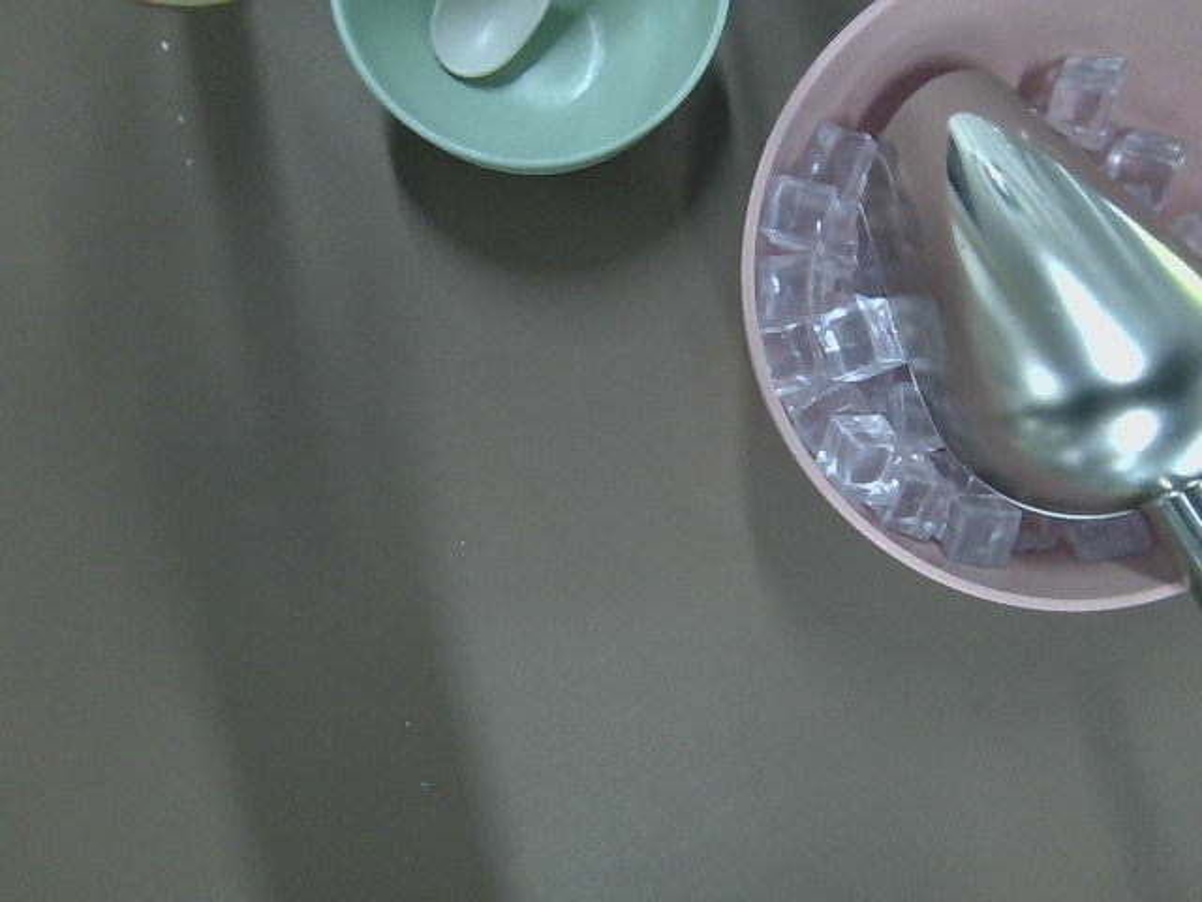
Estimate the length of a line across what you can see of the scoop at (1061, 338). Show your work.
Physical size ≈ 9.1 cm
Opposite edges: (959, 457), (1160, 225)
Size in the image = √((1160 − 959)² + (457 − 225)²) = 307 px
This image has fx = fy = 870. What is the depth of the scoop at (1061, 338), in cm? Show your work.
Depth = focal length × physical size ÷ size in the image = 870 × 9.1 ÷ 307 = 25.8 cm
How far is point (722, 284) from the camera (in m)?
0.35
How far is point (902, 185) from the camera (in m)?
0.29
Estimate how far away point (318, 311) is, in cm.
34.5
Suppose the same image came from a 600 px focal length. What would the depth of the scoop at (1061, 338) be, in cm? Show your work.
Depth = focal length × physical size ÷ size in the image = 600 × 9.1 ÷ 307 = 17.8 cm
